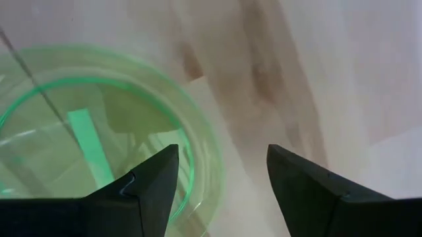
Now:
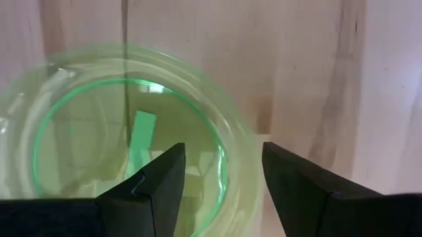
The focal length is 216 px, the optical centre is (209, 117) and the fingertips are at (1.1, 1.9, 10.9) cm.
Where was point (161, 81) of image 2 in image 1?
[74, 76]
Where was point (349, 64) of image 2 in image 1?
out of view
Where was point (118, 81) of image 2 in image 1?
[32, 93]
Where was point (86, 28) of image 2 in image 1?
out of view
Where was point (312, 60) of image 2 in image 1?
out of view
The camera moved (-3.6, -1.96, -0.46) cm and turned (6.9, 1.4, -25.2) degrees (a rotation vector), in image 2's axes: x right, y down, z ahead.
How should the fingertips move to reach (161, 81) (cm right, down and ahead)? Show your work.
Same point in image 1: (74, 76)
Lens distortion: small
Corrected for the turn = (74, 76) rotated by (-6.9, -1.4, 25.2) degrees = (95, 48)
Parallax in x = 95 - 161 = -66 px
Pixels from centre = 95 - 209 = -114 px
Depth = (focal length * move right - pixels from centre * move ahead) / parallax = (216 * (-3.6) - (-114) * (-0.46)) / (-66) = (-777.6 - 52.44) / (-66) = -830.04 / (-66) = 12.6 cm
Right of the camera = (x - centre x) * depth / focal length = (161 - 209) * 12.6 / 216 = -2.8 cm
Down from the camera = (y - centre y) * depth / focal length = (81 - 117) * 12.6 / 216 = -2.1 cm
From the fingertips = (right, down, depth) - fingertips = (-2.8, -2.1, 12.6) - (1.1, 1.9, 10.9) = (-3.9, -4.0, 1.7) cm
Between the fingers? no
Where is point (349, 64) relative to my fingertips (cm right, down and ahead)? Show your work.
Same point in image 1: out of view, so can't triangulate
Estimated depth ≈ 12.5 cm
Right of the camera = (x - centre x) * depth / focal length = (349 - 209) * 12.5 / 216 = 8.1 cm
Down from the camera = (y - centre y) * depth / focal length = (64 - 117) * 12.5 / 216 = -3.1 cm
From the fingertips = (right, down, depth) - fingertips = (8.1, -3.1, 12.5) - (1.1, 1.9, 10.9) = (7.0, -5.0, 1.6) cm
Between the fingers? no
